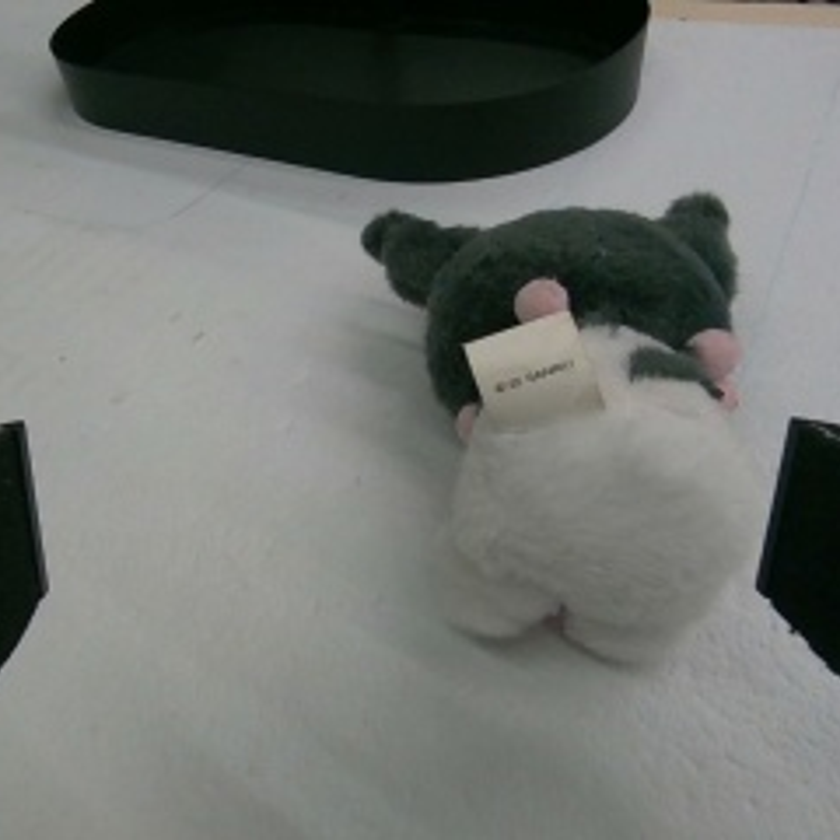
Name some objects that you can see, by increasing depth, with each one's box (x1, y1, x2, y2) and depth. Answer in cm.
- gray white plush toy: [364, 192, 763, 662]; 11.5 cm
- black oval tray: [49, 0, 648, 182]; 34.7 cm

